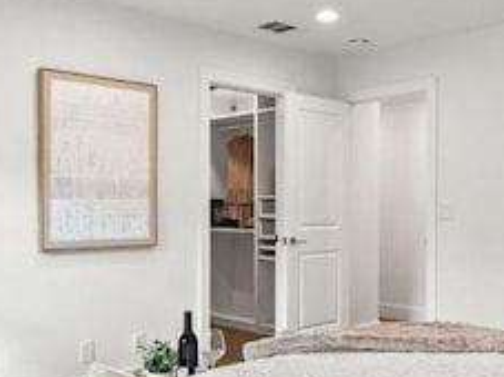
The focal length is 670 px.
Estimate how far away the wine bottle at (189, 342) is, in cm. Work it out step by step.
Edge pixels: (188, 310), (188, 375)
Physical size ≈ 27.1 cm
Apparent size = 375 - 310 = 65 px
Depth = focal length · physical size / apparent size = 670 · 27.1 / 65 = 279.3 cm
